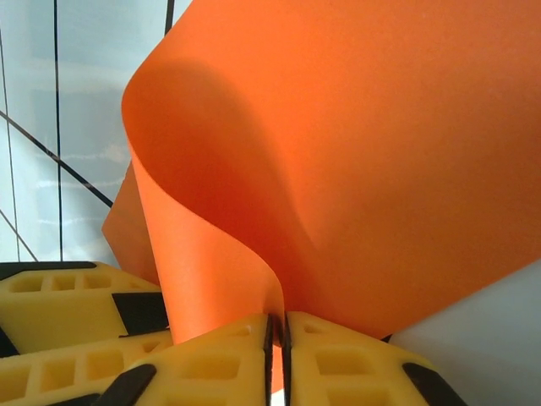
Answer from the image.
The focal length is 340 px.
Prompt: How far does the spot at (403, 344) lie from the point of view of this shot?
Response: 0.077 m

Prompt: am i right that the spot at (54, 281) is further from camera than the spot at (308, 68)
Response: yes

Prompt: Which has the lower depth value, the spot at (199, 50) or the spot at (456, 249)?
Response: the spot at (456, 249)

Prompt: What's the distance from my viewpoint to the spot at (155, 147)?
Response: 0.102 m

